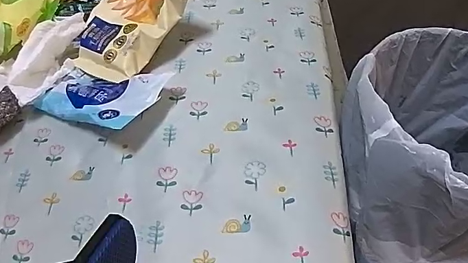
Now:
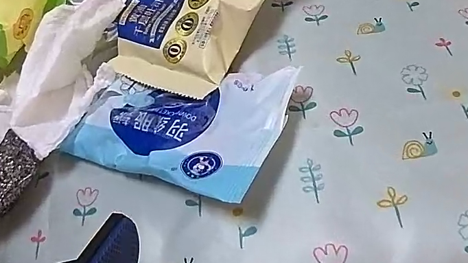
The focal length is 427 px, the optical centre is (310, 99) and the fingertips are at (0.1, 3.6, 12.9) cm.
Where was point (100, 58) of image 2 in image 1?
[66, 56]
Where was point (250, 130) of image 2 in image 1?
[139, 101]
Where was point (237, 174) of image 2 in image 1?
[125, 118]
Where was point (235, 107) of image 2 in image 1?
[135, 89]
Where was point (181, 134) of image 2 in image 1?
[102, 99]
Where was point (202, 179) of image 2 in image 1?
[107, 119]
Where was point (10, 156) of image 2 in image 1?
[3, 100]
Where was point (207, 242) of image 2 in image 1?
[104, 159]
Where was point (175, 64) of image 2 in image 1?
[108, 64]
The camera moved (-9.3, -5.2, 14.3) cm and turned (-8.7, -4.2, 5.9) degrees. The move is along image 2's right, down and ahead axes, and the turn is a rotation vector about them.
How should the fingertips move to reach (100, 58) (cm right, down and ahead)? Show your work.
Same point in image 1: (66, 56)
Lens distortion: large, but it has little effect on this depth
With the camera's turn undone = (66, 56) rotated by (8.7, 4.2, -5.9) degrees = (95, 16)
Shift in y = 16 - 58 = -42 px
Pixels from centre = 16 - 99 = -83 px
Depth = (focal length * move down - pixels from centre * move ahead) / shift = (427 * (-5.2) - (-83) * 14.3) / (-42) = (-2220.4 - (-1186.9)) / (-42) = -1033.5 / (-42) = 24.6 cm
Right of the camera ≈ -13.3 cm
Down from the camera ≈ -2.6 cm
From the fingertips = (right, down, depth) - fingertips = (-13.3, -2.6, 24.6) - (0.1, 3.6, 12.9) = (-13.4, -6.2, 11.7) cm
Would closing now pinch that exact spot? no
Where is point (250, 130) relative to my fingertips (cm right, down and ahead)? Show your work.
Same point in image 1: (139, 101)
Lens distortion: too large to triangulate
Estimated depth ≈ 20.2 cm
Right of the camera = (x - centre x) * depth / focal length = (250 - 310) * 20.2 / 427 = -2.8 cm
Down from the camera = (y - centre y) * depth / focal length = (130 - 99) * 20.2 / 427 = 1.5 cm
From the fingertips = (right, down, depth) - fingertips = (-2.8, 1.5, 20.2) - (0.1, 3.6, 12.9) = (-2.9, -2.1, 7.3) cm
Would closing now pinch that exact spot? no
